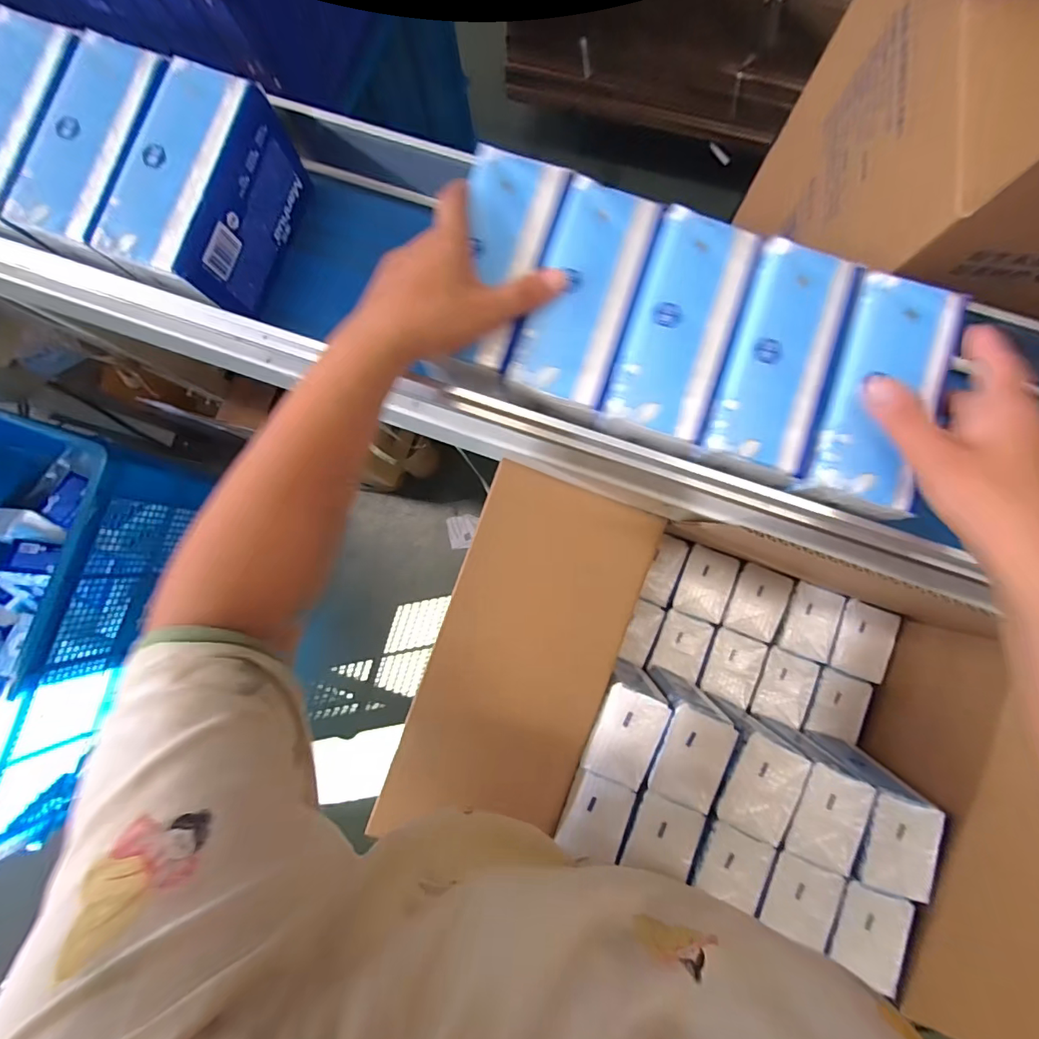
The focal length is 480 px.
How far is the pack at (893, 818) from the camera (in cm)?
50.3
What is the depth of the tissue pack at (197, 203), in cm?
34.7
